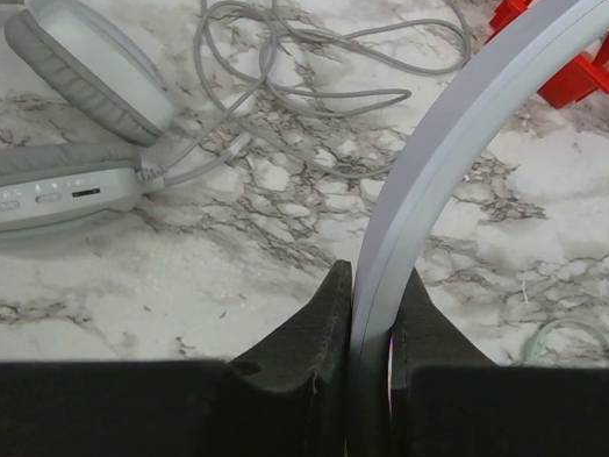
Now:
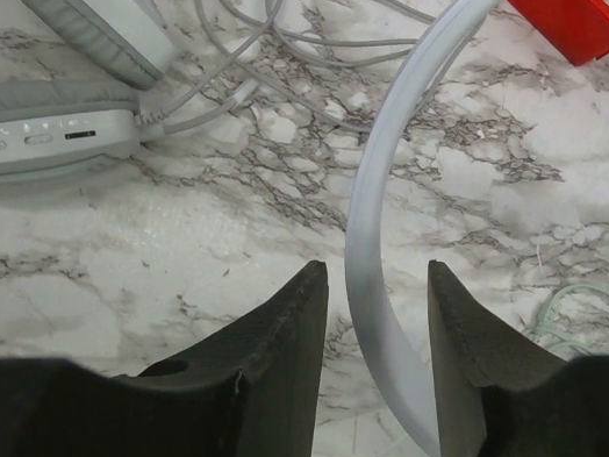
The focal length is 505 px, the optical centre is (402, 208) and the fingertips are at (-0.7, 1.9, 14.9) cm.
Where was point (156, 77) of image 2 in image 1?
[157, 135]
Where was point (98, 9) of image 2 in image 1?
[104, 78]
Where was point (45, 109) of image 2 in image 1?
[55, 171]
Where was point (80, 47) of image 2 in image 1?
[88, 111]
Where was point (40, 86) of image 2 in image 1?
[50, 150]
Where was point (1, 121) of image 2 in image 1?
[15, 183]
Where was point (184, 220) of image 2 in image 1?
[183, 265]
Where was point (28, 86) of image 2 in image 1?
[40, 150]
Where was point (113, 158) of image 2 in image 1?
[116, 211]
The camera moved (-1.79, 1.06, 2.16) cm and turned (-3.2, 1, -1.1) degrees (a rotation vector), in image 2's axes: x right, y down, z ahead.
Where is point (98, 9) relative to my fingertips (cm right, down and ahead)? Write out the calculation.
In image 1: (104, 78)
Lens distortion: small
With the camera's turn undone = (104, 78) rotated by (3.2, -1, 1.1) degrees = (90, 40)
Parallax in y = 40 - 9 = 31 px
Pixels from centre = 40 - 208 = -168 px
Depth = (focal length · move down - pixels from centre · move ahead) / parallax = (505 · 1.06 - (-168) · 2.16) / 31 = (535.3 - (-362.88)) / 31 = 898.18 / 31 = 29.0 cm
Right of the camera ≈ -17.7 cm
Down from the camera ≈ -11.5 cm
Offset = (right, down, depth) - fingertips = (-17.7, -11.5, 29.0) - (-0.7, 1.9, 14.9) = (-17.0, -13.4, 14.1) cm
Would closing now pinch that exact spot? no
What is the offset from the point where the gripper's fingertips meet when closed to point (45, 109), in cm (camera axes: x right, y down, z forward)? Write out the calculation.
In image 1: (55, 171)
Lens distortion: small
With the camera's turn undone = (55, 171) rotated by (3.2, -1, 1.1) degrees = (41, 135)
Parallax in y = 135 - 109 = 26 px
Pixels from centre = 135 - 208 = -73 px
Depth = (focal length · move down - pixels from centre · move ahead) / parallax = (505 · 1.06 - (-73) · 2.16) / 26 = (535.3 - (-157.68)) / 26 = 692.98 / 26 = 26.7 cm
Right of the camera ≈ -19.1 cm
Down from the camera ≈ -5.3 cm
Offset = (right, down, depth) - fingertips = (-19.1, -5.3, 26.7) - (-0.7, 1.9, 14.9) = (-18.4, -7.2, 11.8) cm
Would closing now pinch that exact spot? no
